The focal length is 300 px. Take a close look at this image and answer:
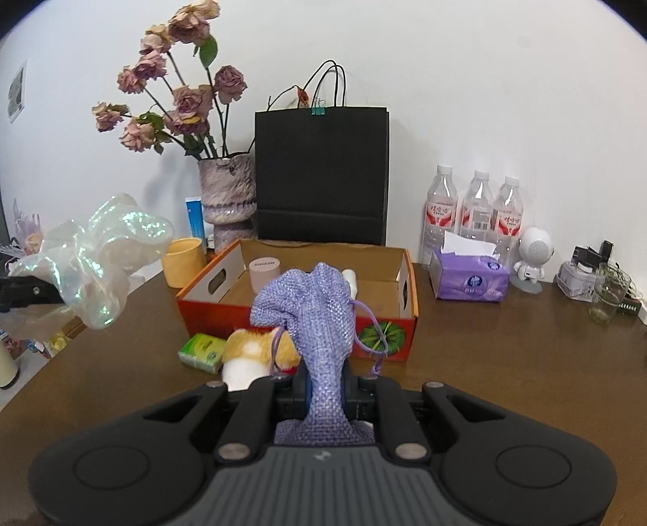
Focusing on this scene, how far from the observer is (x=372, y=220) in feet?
1.751

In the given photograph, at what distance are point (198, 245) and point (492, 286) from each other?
1.880 ft

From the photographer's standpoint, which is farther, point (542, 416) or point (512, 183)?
point (512, 183)

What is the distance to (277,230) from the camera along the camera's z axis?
598 mm

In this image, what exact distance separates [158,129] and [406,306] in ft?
1.971

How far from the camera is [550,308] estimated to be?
0.480 meters

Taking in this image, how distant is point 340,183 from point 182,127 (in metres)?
0.319

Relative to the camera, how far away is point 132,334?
17.14 inches

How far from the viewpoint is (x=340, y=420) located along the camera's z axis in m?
0.094

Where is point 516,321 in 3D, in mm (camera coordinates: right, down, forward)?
(342, 51, 453)

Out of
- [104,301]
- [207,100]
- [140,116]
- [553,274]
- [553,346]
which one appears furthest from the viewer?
[553,274]

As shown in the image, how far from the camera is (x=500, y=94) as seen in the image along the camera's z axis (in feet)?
1.430

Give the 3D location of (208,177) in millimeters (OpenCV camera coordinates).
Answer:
(-247, -245, 579)

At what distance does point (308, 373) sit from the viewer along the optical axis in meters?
0.111

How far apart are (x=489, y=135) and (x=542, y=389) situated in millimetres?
489

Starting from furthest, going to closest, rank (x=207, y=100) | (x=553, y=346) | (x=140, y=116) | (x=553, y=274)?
1. (x=553, y=274)
2. (x=140, y=116)
3. (x=207, y=100)
4. (x=553, y=346)

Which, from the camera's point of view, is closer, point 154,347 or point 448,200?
point 154,347

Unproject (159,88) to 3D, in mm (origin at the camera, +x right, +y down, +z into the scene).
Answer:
(-468, -582, 616)

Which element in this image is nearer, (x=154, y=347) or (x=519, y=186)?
(x=154, y=347)

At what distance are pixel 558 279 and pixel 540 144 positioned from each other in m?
0.318

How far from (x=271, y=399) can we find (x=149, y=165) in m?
0.947

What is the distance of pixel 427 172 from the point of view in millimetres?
574

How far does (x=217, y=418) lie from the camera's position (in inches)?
2.98
